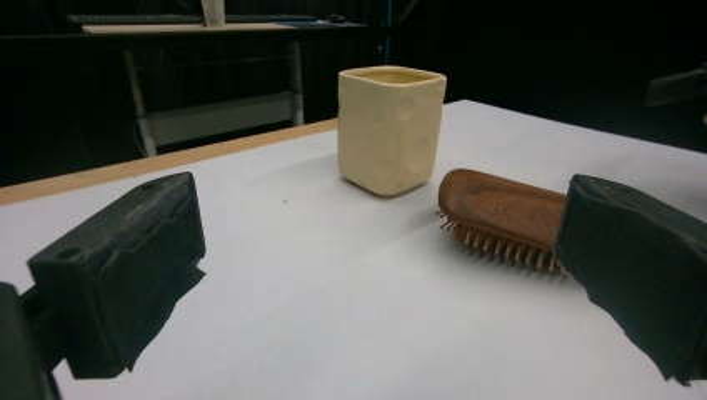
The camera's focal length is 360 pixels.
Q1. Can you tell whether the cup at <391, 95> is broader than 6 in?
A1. nope

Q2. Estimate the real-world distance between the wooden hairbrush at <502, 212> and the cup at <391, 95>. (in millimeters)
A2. 130 mm

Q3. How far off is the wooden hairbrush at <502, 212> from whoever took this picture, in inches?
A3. 9.8 in

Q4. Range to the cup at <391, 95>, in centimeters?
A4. 30.1 cm

